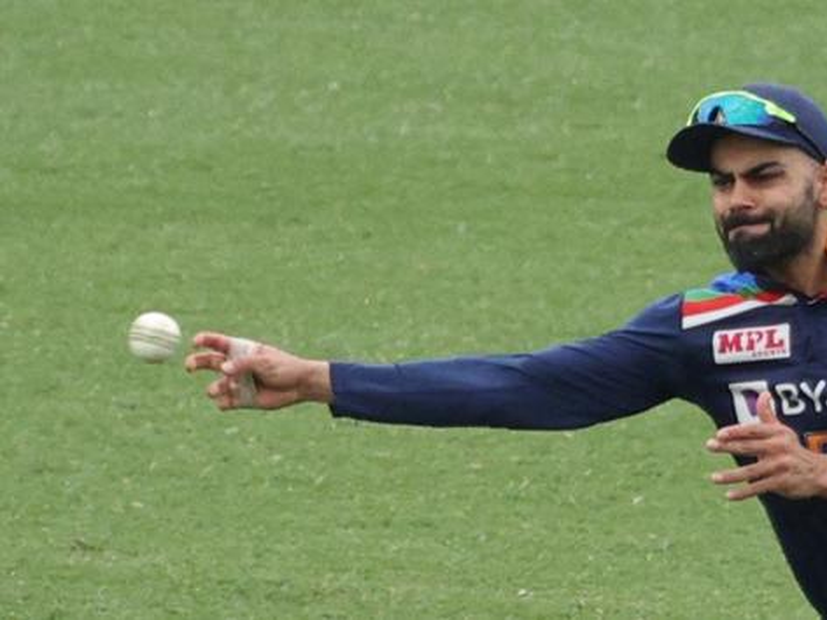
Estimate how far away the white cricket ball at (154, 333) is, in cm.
1426.6
